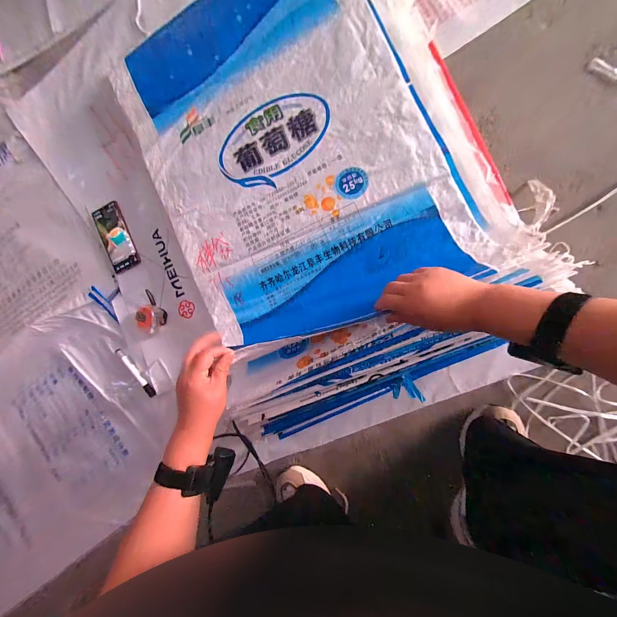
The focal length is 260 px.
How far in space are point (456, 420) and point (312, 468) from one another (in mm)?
316

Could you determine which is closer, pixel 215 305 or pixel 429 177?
pixel 429 177

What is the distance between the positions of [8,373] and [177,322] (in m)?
0.528

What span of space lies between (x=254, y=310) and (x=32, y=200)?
2.240ft

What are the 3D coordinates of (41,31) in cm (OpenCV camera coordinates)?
(-70.7, -73.3, 69.0)

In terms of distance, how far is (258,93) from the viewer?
1.718 feet

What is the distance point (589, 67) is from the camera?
1.571 feet

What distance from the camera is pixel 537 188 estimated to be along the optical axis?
0.474 metres

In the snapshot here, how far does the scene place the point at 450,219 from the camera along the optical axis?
475 millimetres

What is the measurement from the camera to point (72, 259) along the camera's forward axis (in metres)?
0.665

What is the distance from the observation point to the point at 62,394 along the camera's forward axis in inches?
26.78

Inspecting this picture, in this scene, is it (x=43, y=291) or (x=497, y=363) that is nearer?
(x=497, y=363)

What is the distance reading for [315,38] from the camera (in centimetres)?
50.4

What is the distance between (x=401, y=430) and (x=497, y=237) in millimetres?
406

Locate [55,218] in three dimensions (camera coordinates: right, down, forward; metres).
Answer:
(-0.650, -0.230, 0.671)

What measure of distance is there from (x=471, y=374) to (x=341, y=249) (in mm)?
352

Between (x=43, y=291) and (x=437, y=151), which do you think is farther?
(x=43, y=291)

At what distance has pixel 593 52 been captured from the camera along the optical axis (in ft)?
1.599

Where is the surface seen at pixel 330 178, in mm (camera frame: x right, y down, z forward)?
(43, -253, 509)

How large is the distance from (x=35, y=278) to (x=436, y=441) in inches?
41.25

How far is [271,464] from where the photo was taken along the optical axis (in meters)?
0.584
